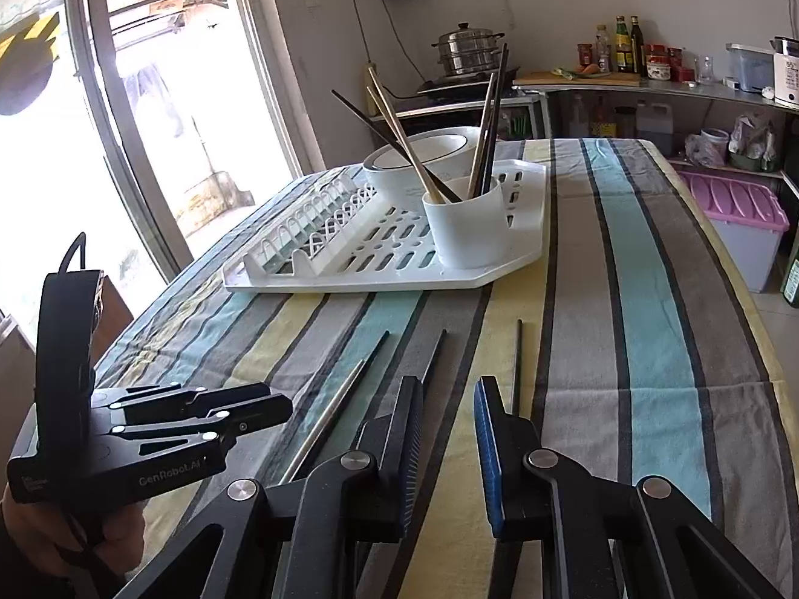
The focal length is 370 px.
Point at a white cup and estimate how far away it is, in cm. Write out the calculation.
Position in the image: (469, 231)
Endpoints: (432, 235), (505, 217)
Apparent size = √((505 - 432)² + (235 - 217)²) = 75 px
Actual size ≈ 6.3 cm
Distance = focal length × actual size / apparent size = 370 × 6.3 / 75 = 31.1 cm
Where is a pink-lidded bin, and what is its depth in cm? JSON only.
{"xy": [744, 212], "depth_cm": 96.1}
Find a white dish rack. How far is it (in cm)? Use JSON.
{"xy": [342, 240], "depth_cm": 41.3}
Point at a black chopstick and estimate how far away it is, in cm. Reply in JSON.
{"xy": [446, 190], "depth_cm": 32.5}
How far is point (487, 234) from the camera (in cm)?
30.0
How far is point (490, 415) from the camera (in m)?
0.099
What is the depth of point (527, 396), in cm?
21.5
